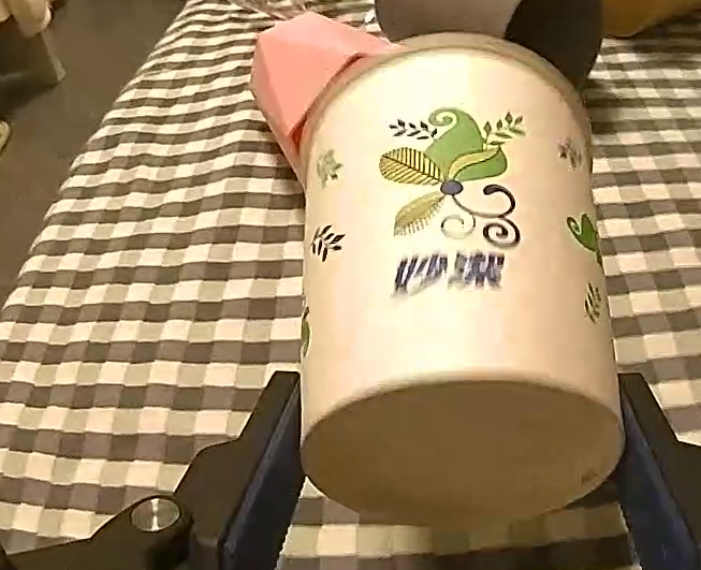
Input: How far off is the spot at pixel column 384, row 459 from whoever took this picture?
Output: 9.9 cm
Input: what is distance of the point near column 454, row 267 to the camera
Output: 9.4 cm
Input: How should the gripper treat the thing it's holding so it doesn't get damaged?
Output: Keep a steady, gentle grip on both sides and set it down slowly on a clear spot.
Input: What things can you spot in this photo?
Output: Decorated container, gripper jaws, checked cloth, pink object, grey object
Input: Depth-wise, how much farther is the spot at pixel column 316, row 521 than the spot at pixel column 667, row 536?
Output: 9.8 cm
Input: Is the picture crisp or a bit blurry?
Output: A bit blurry
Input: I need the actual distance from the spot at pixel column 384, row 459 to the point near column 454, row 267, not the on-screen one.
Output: 3.1 cm
